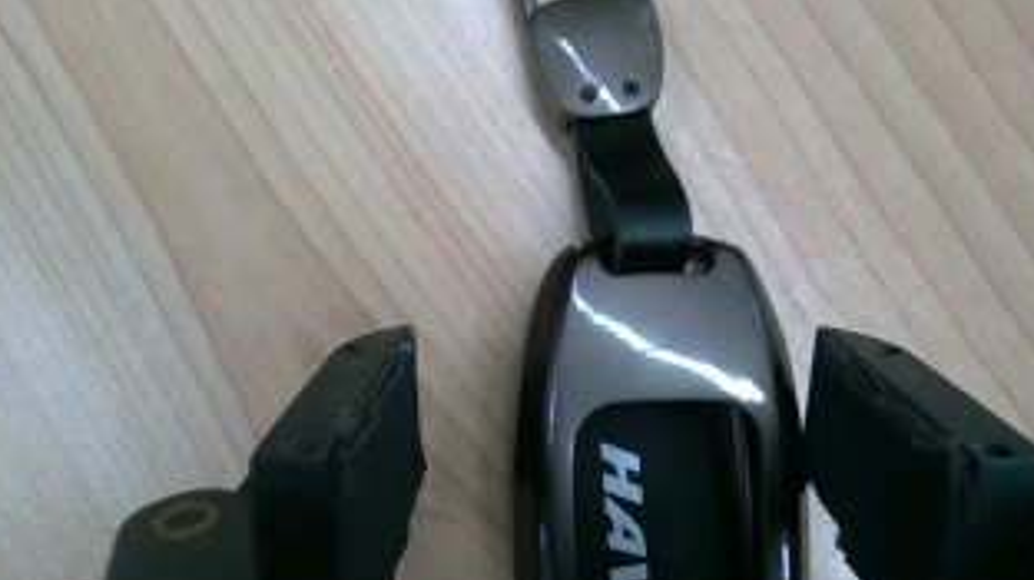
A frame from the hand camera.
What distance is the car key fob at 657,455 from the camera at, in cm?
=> 10
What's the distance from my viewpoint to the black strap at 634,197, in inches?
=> 4
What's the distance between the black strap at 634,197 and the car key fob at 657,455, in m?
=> 0.04
